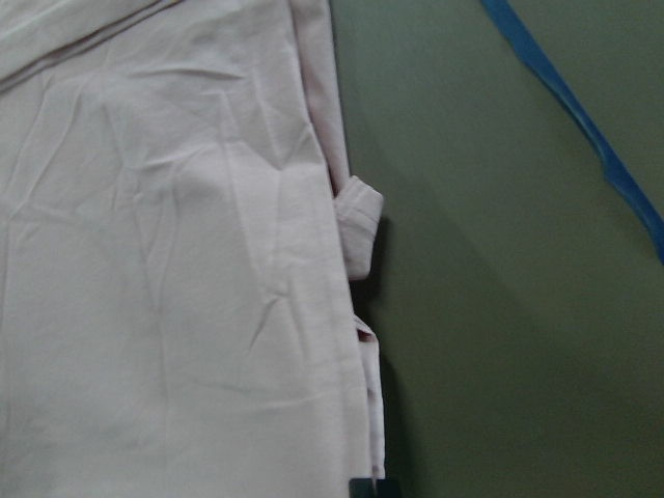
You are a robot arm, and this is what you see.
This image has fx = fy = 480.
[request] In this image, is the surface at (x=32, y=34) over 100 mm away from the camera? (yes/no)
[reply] yes
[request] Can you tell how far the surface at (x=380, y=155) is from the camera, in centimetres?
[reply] About 23.6 cm.
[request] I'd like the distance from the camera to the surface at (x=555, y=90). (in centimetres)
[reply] That's 21.6 cm.
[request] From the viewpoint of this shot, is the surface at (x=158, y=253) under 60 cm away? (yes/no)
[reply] yes
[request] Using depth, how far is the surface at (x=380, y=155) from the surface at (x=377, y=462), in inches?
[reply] Roughly 5.5 in in a straight line.
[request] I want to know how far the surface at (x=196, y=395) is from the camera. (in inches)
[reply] Maybe 9.8 in.
